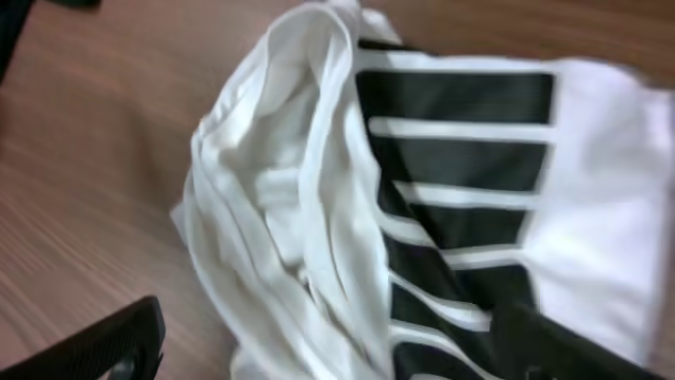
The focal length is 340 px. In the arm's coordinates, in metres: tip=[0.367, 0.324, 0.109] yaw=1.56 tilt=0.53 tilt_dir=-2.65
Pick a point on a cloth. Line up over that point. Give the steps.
Cloth: pixel (423, 188)
Spot straight below the gripper: (381, 260)
Gap right in the image ≈ 0.022 m
Gap up in the image ≈ 0.039 m
Image right, in the arm's axes = (cos(yaw), sin(yaw)) = (cos(1.56), sin(1.56)) = (0.011, 1.000)
Image up, in the arm's axes = (-sin(yaw), cos(yaw)) = (-1.000, 0.011)
Move = gap right × image right + gap up × image up = 0.022 × (0.011, 1.000) + 0.039 × (-1.000, 0.011) = (-0.039, 0.022) m
New position = tip + move = (0.367, 0.324) + (-0.039, 0.022) = (0.328, 0.346) m
Distance to move = √((-0.039)² + 0.022²) = 0.045 m
Lined up before the move (within 0.02 m)? 0.045 ≥ 0.02, so no
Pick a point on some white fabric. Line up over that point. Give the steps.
White fabric: pixel (247, 227)
Spot straight below the gripper: (381, 260)
Gap right in the image ≈ -0.077 m
Gap up in the image ≈ 0.016 m
Image right, in the arm's axes = (cos(yaw), sin(yaw)) = (cos(1.56), sin(1.56)) = (0.011, 1.000)
Image up, in the arm's axes = (-sin(yaw), cos(yaw)) = (-1.000, 0.011)
Move = gap right × image right + gap up × image up = -0.077 × (0.011, 1.000) + 0.016 × (-1.000, 0.011) = (-0.017, -0.077) m
New position = tip + move = (0.367, 0.324) + (-0.017, -0.077) = (0.350, 0.247) m
Distance to move = √((-0.017)² + (-0.077)²) = 0.079 m
Lined up before the move (within 0.02 m)? 0.079 ≥ 0.02, so no
